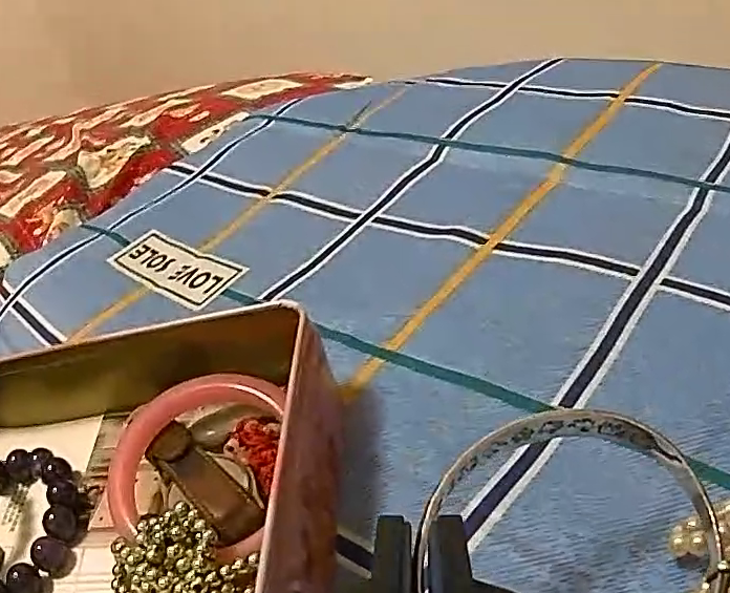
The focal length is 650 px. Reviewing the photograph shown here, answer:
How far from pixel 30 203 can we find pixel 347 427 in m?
0.459

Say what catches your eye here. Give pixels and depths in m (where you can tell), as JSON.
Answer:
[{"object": "pink bangle", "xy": [196, 402]}, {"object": "open tin", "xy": [112, 360], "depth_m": 0.247}, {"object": "thin silver bangle", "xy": [574, 428]}]

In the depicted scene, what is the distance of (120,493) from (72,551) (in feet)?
0.125

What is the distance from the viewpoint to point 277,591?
5.55 inches

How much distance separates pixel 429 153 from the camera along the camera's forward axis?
1.247 feet

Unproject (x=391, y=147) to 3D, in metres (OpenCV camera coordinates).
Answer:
(0.016, -0.093, 0.397)

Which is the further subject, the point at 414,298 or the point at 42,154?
the point at 42,154

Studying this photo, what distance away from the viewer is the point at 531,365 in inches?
9.10

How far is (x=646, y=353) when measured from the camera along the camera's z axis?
21.7 centimetres

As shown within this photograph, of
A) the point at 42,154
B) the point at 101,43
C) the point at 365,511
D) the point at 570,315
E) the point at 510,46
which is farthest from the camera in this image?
the point at 101,43

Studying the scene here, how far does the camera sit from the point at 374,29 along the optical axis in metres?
1.490

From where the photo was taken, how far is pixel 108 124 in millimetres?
743

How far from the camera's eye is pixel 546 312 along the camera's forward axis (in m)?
0.249

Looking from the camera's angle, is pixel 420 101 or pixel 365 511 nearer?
pixel 365 511

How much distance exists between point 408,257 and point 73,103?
8.102 feet

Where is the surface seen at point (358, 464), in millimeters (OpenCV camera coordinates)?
(-3, 58, 218)

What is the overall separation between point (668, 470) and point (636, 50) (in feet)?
4.066

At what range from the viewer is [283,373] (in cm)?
24.5
